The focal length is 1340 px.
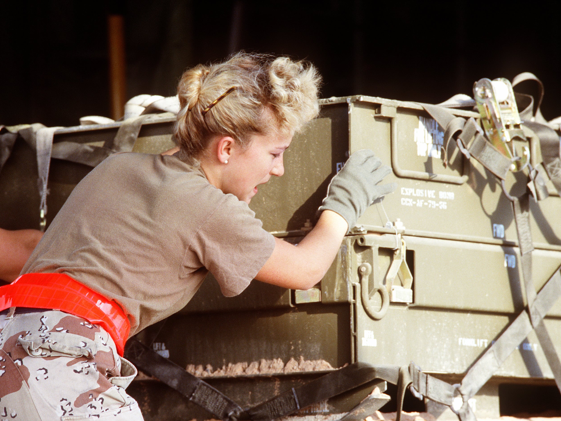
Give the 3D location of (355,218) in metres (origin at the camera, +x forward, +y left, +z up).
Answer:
(4.25, -0.24, -0.02)

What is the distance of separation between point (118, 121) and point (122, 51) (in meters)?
7.55

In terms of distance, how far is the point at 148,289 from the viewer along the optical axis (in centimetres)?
333

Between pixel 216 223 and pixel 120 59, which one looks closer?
pixel 216 223

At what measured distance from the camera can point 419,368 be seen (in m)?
4.36

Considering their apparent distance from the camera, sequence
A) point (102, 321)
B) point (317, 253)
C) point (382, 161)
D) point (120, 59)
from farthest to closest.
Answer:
point (120, 59) → point (382, 161) → point (317, 253) → point (102, 321)

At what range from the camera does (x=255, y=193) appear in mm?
4168

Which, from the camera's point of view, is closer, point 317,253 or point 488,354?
point 317,253

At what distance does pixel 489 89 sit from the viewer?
490cm

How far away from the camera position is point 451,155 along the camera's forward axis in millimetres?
5005

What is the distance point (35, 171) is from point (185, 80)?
5.86ft

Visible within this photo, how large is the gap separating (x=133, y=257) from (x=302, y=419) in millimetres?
1432

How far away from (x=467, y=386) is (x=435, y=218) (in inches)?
24.9

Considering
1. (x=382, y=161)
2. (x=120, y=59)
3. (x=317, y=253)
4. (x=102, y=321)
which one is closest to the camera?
(x=102, y=321)

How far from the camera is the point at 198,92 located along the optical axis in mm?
3675

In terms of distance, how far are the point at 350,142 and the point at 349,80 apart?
30.5 feet

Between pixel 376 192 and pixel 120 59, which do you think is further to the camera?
pixel 120 59

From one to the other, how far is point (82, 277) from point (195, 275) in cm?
43

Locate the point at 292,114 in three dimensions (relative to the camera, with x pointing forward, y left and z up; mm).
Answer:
(3699, -33, 264)

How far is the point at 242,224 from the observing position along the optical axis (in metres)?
3.35

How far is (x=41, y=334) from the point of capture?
302 centimetres

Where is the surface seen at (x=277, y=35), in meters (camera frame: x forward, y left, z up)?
(13.44, 0.03, 1.75)

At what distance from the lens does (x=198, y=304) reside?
493 cm
